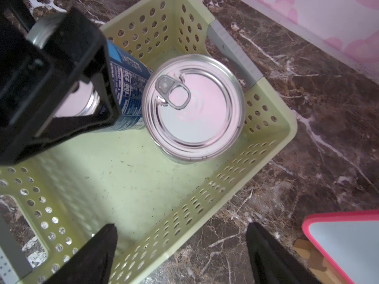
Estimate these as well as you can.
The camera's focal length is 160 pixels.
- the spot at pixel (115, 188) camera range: 0.221 meters
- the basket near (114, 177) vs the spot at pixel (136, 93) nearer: the spot at pixel (136, 93)
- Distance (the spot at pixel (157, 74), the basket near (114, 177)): 0.156 meters
